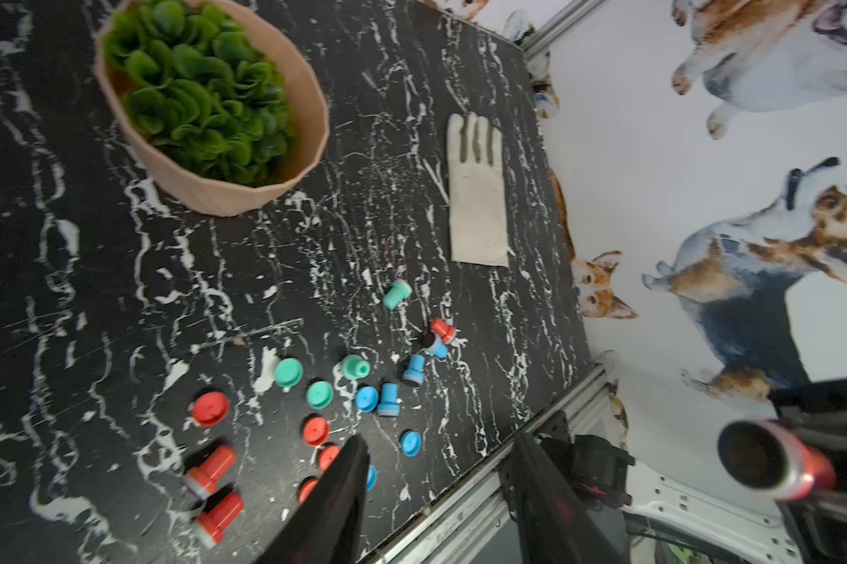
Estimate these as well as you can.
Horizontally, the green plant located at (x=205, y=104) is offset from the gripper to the left.
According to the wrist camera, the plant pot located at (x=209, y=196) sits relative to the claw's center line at 2.8 centimetres up.
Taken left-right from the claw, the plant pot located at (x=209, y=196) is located 16.8 centimetres left.
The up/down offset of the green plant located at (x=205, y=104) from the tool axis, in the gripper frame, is 8.4 centimetres up.
